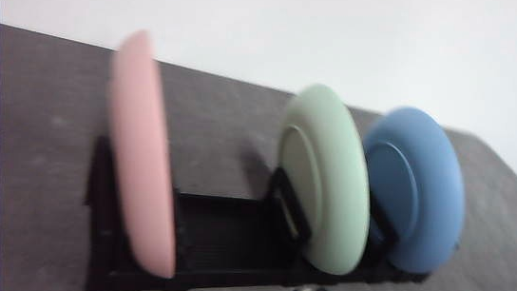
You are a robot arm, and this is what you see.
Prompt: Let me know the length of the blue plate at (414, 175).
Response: Approximately 179 mm

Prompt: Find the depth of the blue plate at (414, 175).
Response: Approximately 445 mm

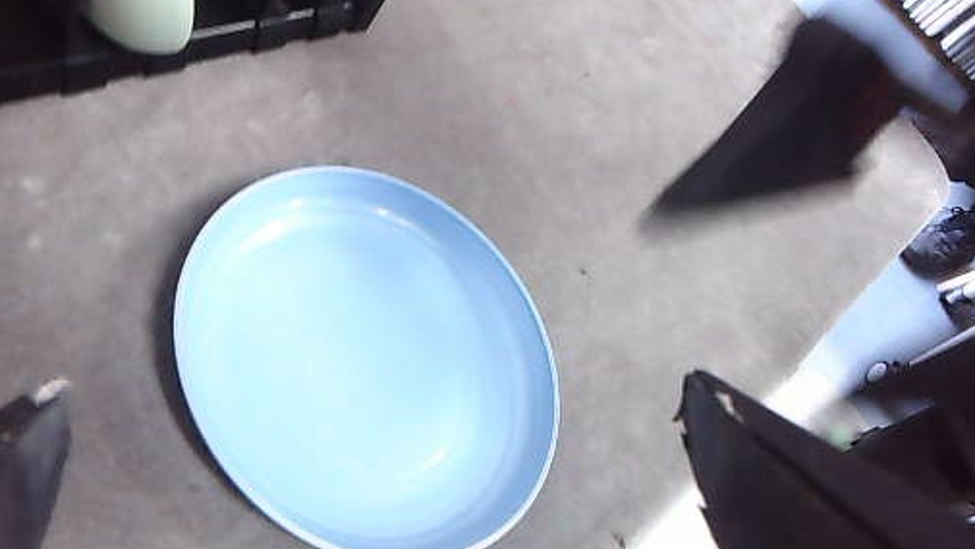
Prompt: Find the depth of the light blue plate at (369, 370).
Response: Approximately 429 mm

